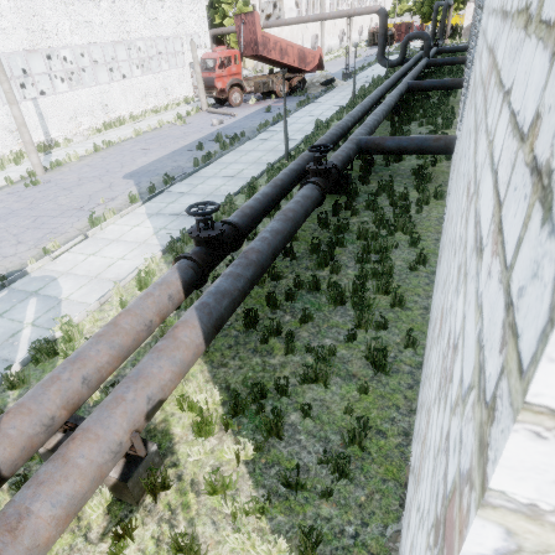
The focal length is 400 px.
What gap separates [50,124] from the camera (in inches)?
987

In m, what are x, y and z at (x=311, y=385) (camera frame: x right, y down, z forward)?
(0.51, 1.68, 6.06)

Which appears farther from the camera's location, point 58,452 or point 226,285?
point 226,285

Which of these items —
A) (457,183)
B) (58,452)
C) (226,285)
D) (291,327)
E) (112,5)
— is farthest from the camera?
(112,5)

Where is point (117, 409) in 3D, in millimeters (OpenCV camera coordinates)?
(-1787, 1470, 4153)

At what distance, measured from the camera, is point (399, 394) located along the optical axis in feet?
19.2

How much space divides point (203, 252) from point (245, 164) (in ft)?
35.5

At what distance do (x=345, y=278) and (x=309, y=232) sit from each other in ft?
8.40

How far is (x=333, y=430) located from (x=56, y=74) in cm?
4042

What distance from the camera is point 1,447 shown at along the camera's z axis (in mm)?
3834

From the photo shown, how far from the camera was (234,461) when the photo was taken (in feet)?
16.2

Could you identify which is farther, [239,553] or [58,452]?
[239,553]

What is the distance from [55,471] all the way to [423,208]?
10.6m

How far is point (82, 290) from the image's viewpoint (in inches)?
354

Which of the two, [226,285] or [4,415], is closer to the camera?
[4,415]

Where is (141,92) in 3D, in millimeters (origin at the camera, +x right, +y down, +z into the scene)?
(-11198, -14997, 32813)

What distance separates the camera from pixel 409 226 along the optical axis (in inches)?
405

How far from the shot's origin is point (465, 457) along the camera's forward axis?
1.15m

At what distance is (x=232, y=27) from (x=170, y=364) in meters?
44.2

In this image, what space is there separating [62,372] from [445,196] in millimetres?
11023

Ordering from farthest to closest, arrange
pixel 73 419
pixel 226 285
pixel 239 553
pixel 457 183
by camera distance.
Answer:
pixel 226 285
pixel 457 183
pixel 73 419
pixel 239 553

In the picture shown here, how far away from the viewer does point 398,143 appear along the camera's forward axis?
45.0ft

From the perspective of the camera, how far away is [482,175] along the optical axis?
225 centimetres
